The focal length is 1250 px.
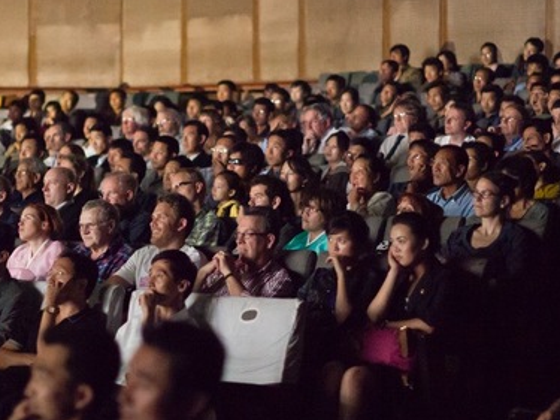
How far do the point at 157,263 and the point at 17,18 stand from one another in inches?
297

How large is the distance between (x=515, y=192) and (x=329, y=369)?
122cm

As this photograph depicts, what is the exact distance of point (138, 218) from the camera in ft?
14.5

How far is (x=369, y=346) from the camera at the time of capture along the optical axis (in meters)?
3.13

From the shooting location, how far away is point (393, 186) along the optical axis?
180 inches

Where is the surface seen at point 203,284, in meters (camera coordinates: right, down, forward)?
(-0.21, 0.21, 3.51)

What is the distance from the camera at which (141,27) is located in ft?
32.9

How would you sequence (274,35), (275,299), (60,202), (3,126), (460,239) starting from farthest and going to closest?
(274,35) > (3,126) > (60,202) > (460,239) > (275,299)

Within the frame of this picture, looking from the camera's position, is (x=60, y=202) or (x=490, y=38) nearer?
(x=60, y=202)

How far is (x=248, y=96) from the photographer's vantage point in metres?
8.94

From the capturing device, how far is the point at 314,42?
9324mm

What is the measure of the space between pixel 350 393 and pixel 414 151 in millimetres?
1820

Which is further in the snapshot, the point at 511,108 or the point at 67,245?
the point at 511,108

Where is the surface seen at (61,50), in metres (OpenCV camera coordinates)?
(-1.79, -1.31, 10.19)

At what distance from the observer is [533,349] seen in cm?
351

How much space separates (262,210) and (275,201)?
62cm

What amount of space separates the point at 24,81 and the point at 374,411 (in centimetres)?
783

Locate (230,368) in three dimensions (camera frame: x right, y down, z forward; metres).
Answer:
(-0.12, 0.37, 2.96)

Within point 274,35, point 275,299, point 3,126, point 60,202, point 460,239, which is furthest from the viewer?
point 274,35

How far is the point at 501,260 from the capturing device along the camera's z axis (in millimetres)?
3521

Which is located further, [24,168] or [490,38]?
[490,38]

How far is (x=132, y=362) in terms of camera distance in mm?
1807

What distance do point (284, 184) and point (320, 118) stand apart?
5.49ft
